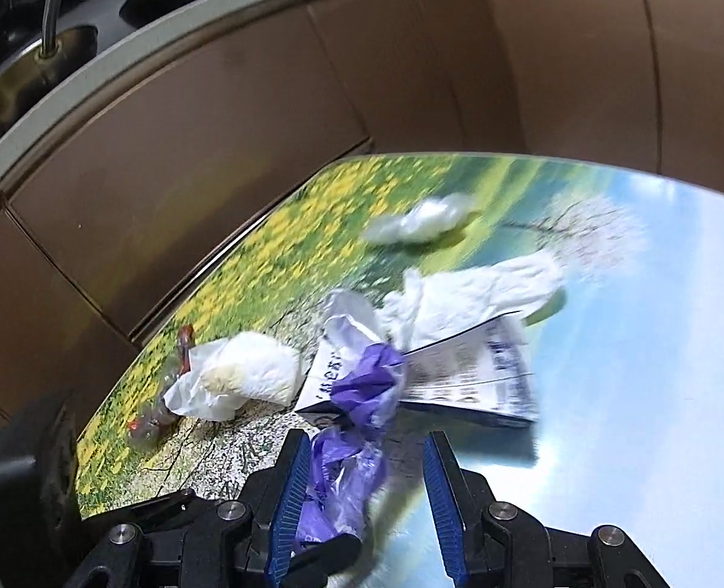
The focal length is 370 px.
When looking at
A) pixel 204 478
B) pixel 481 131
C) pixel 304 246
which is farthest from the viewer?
pixel 481 131

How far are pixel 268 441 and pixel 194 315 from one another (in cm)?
22.7

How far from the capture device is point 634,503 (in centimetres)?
11.8

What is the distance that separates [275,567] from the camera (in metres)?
0.06

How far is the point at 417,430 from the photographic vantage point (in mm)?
197

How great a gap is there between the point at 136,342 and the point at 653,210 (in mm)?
681

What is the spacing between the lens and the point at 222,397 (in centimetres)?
23.7

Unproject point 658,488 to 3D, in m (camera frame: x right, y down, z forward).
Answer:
(0.144, 0.087, 0.116)

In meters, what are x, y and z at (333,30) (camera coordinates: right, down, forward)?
(-0.052, -0.490, 0.555)

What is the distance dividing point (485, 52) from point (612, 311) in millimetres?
934

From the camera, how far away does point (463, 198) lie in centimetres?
30.8

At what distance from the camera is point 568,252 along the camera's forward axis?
0.25 m

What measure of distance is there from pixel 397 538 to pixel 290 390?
12.3 centimetres

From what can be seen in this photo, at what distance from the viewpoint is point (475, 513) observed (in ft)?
0.22

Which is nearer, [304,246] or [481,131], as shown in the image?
[304,246]

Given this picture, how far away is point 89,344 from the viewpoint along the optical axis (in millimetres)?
458

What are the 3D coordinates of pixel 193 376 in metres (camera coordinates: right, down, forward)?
(-0.125, 0.058, 0.250)

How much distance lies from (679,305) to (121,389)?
539 millimetres

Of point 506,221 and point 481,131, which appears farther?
point 481,131

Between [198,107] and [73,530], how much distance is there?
54.9cm

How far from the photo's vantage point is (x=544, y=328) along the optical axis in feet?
0.69

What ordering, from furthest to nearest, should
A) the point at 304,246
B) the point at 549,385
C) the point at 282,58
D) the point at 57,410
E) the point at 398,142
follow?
the point at 398,142, the point at 282,58, the point at 304,246, the point at 549,385, the point at 57,410
